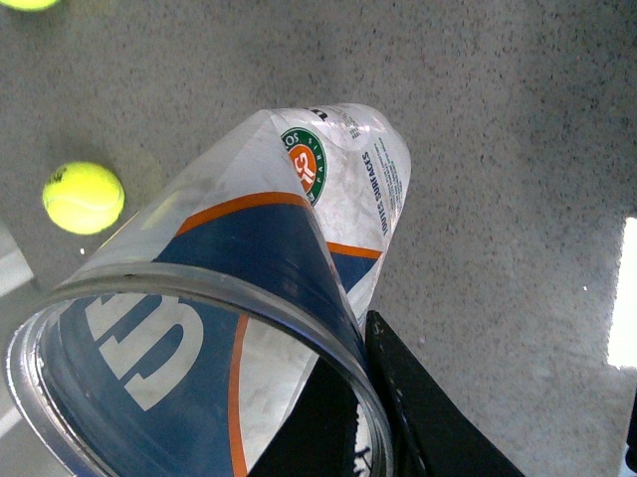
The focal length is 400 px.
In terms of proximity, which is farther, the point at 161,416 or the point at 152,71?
the point at 152,71

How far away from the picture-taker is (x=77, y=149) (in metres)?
0.414

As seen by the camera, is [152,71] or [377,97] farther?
[152,71]

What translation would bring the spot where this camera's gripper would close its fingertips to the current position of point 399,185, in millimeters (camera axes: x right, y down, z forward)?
(31, -51, 95)

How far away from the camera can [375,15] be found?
0.290 metres

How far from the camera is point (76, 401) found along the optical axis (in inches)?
3.70

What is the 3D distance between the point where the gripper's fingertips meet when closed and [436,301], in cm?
29.1

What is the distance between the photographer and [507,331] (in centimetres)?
36.5

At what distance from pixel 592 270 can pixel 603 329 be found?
58 mm

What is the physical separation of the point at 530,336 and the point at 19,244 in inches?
23.57

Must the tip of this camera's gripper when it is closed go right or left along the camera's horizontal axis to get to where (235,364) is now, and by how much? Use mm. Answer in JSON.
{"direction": "left", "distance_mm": 30}

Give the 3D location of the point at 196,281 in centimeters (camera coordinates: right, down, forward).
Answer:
(-2.0, 0.6, 6.5)

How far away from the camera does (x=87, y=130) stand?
401mm

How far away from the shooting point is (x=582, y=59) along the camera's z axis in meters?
0.268

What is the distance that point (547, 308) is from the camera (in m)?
0.345

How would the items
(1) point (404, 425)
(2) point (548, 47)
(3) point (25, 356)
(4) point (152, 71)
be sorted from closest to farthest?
(1) point (404, 425) < (3) point (25, 356) < (2) point (548, 47) < (4) point (152, 71)

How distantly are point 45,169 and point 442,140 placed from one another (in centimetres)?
42.0

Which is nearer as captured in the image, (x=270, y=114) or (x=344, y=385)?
(x=344, y=385)

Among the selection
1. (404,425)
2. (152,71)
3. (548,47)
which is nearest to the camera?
(404,425)

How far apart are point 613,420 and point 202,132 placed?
47.3 centimetres

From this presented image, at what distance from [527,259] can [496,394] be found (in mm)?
152

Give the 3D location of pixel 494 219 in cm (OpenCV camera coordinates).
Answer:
(14.5, -2.1, 32.7)

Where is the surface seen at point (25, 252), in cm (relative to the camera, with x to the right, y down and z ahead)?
(-37.6, 1.1, 50.5)

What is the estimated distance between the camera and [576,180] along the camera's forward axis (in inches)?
11.74

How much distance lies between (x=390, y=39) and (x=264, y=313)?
288 millimetres

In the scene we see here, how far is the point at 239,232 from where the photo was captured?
78 mm

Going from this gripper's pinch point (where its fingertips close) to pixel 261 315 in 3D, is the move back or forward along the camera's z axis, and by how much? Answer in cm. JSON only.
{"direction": "back", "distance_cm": 3.5}
